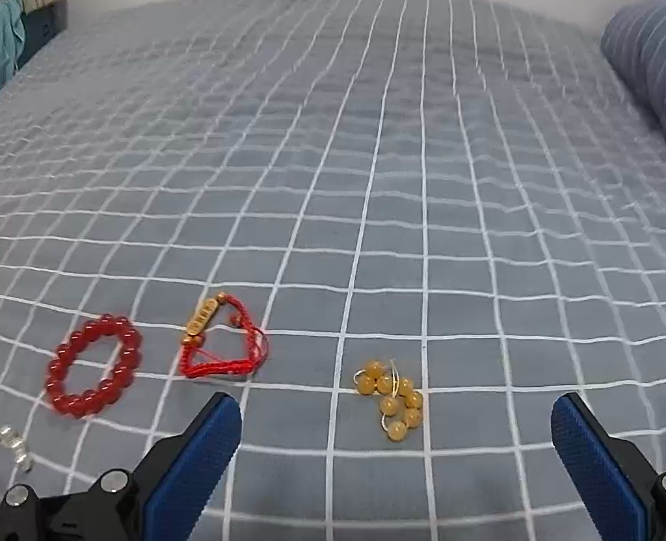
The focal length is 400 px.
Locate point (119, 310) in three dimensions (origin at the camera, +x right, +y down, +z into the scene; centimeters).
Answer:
(-15.5, 2.6, 25.8)

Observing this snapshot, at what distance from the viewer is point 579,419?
0.085m

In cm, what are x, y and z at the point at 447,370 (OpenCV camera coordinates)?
(6.6, 5.8, 22.0)

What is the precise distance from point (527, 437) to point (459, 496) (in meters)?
0.052

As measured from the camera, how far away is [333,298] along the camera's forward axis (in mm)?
263

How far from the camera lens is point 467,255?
0.954 ft

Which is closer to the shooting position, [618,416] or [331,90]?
[618,416]

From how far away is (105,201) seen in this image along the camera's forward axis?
0.352m

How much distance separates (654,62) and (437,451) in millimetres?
718

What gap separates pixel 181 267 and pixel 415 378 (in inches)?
7.32

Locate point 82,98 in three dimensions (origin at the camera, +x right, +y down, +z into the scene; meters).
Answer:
(-0.469, -0.311, 0.578)

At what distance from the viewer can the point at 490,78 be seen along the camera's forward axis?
567 mm

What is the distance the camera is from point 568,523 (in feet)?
0.488

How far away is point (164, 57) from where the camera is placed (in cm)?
66.1

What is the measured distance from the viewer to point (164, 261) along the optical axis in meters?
0.291

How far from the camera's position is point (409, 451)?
187mm

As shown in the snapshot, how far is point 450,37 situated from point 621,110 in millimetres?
346

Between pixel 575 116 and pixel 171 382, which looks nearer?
pixel 171 382

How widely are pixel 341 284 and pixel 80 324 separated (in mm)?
196

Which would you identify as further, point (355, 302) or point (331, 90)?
point (331, 90)

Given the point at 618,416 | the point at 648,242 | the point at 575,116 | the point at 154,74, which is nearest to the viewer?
the point at 618,416

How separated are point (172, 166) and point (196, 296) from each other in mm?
193

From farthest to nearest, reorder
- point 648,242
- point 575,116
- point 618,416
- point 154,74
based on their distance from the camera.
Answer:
point 154,74, point 575,116, point 648,242, point 618,416
